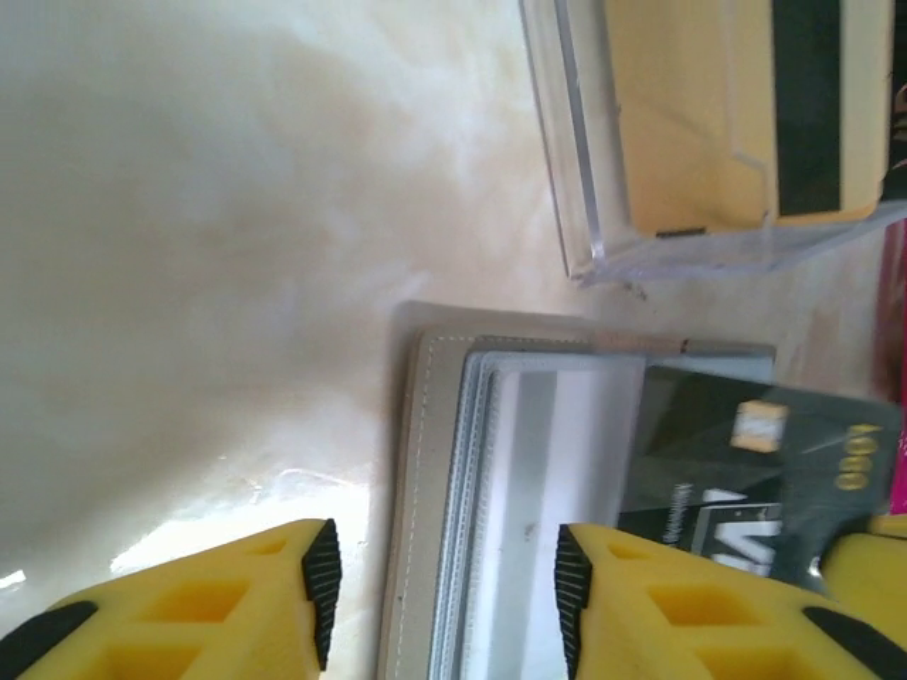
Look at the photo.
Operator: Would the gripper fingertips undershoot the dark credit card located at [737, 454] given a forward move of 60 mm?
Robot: no
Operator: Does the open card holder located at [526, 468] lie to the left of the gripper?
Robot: no
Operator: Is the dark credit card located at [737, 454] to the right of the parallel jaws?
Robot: yes
